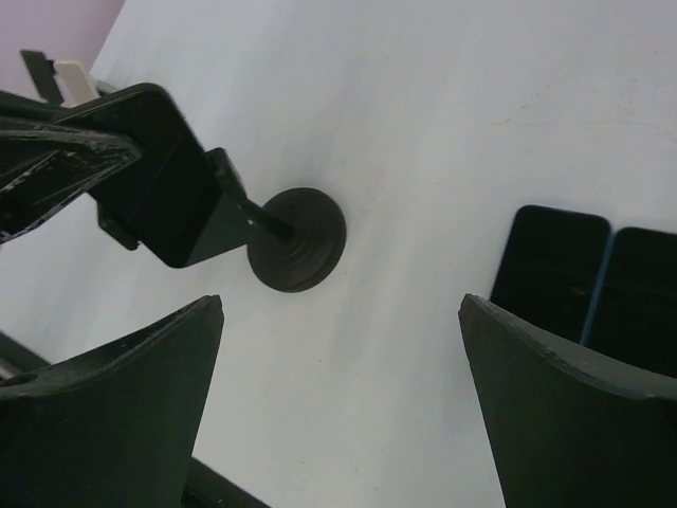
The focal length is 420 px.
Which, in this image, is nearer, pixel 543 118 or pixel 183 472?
pixel 183 472

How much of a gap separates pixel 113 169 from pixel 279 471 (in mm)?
286

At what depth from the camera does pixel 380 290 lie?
1.235ft

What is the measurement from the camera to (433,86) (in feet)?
1.364

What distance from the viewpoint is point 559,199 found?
332 millimetres

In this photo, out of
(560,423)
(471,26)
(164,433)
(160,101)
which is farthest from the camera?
(471,26)

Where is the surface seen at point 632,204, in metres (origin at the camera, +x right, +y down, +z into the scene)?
(0.218, -0.040, 0.309)

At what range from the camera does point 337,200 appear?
425 millimetres

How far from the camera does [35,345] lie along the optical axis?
22.50 inches

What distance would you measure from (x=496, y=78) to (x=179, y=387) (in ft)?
1.285

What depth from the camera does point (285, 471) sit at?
0.364 m

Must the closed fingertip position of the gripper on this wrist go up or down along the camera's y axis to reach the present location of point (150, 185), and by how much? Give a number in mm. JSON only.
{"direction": "up", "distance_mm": 60}

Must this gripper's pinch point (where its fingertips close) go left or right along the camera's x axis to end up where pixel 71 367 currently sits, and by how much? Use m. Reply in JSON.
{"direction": "left", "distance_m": 0.054}

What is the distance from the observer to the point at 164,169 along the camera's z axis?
0.799ft

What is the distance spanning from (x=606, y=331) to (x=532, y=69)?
0.240m

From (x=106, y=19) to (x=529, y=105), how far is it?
2.661 feet

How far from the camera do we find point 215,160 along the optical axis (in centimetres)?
26.4

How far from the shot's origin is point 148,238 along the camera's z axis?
0.272 m

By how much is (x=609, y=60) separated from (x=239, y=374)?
0.440 metres

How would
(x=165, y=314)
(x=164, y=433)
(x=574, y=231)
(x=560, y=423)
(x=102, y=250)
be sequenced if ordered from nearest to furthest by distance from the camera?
1. (x=560, y=423)
2. (x=164, y=433)
3. (x=574, y=231)
4. (x=165, y=314)
5. (x=102, y=250)

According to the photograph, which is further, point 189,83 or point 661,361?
point 189,83

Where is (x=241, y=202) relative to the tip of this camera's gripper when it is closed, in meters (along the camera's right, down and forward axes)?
(-0.070, -0.055, 0.141)

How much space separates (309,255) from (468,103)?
0.691ft

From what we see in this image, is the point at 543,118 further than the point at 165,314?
No

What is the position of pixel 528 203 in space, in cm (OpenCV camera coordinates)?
(15.4, -4.5, 34.2)

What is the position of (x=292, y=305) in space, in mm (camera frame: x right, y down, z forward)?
(-50, 47, 411)

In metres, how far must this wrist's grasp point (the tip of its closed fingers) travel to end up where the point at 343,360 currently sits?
0.234
